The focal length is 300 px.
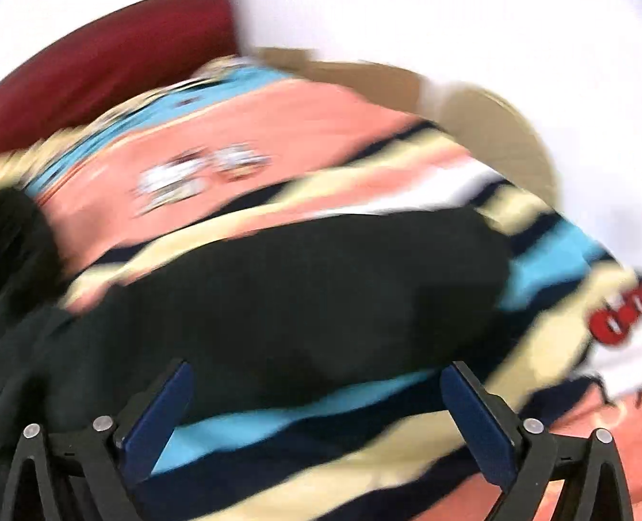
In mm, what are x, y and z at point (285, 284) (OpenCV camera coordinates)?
(-26, 18, 215)

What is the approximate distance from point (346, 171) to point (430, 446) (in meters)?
0.331

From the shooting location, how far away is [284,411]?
18.1 cm

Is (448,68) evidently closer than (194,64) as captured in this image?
Yes

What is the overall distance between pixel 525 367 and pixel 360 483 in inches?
5.69

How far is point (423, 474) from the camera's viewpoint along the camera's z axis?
0.471ft

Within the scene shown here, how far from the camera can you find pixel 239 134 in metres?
0.569

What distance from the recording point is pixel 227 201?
394mm

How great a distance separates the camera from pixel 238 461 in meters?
0.156

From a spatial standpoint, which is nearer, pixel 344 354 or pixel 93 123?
pixel 344 354

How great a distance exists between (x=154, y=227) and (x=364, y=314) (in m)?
0.330

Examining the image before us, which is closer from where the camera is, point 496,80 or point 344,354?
point 344,354

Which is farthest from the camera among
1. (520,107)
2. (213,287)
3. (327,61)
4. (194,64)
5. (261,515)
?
(194,64)

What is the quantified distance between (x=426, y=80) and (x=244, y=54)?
1178 millimetres

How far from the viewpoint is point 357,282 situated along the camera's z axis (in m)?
0.223

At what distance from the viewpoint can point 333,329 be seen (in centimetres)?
20.3

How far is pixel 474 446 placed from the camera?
7.3 centimetres

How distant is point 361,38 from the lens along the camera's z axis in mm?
554

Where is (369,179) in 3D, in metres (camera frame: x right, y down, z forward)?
(0.061, -0.103, 0.361)

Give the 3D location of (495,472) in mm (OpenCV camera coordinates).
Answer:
(51, 61, 58)

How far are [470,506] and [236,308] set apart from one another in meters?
0.212

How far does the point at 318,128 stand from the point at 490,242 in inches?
15.33

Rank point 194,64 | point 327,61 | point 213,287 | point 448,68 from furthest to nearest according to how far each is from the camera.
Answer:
point 194,64 → point 327,61 → point 448,68 → point 213,287
